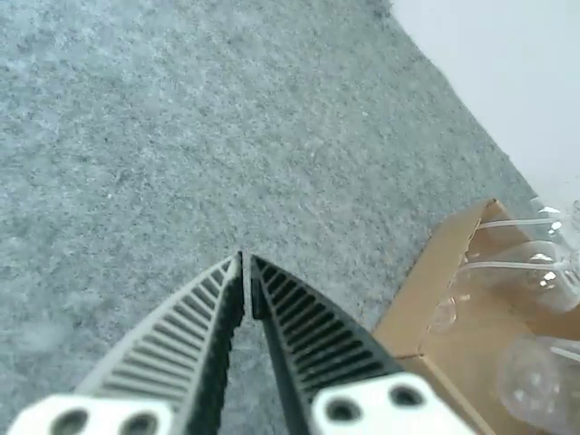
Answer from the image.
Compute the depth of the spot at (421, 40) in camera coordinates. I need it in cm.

roughly 41.5 cm

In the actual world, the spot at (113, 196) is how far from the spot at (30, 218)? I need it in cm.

roughly 3.6 cm

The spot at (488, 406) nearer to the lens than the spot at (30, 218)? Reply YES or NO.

NO

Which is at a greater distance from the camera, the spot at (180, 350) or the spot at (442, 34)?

the spot at (442, 34)

